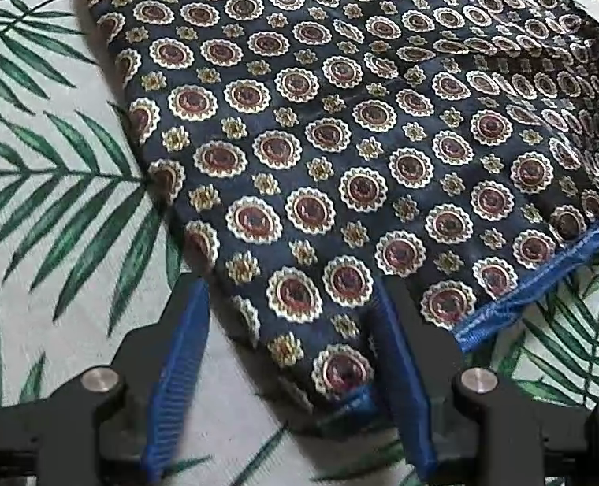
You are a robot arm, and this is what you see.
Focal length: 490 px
- So how much further back is the navy medallion-print garment located at [313, 79] than point [341, 314], then? Use a full sentence.
- Seen from the camera, the navy medallion-print garment located at [313, 79] lies further off than point [341, 314] by about 4.1 cm.
- Please estimate how far point [593, 116] lies from the navy medallion-print garment located at [313, 79]. Use a full sentence.
- The vector from point [593, 116] to the navy medallion-print garment located at [313, 79] has a length of 16.2 cm.
- How far away from the viewer does point [117, 264] sit? Use a full sentence.
- Measured from the camera, point [117, 264] is 12.9 cm away.
- Work out how far point [155, 192] is from the camera's viewpoint. Use a full sentence.
- Point [155, 192] lies at roughly 14.4 cm from the camera.
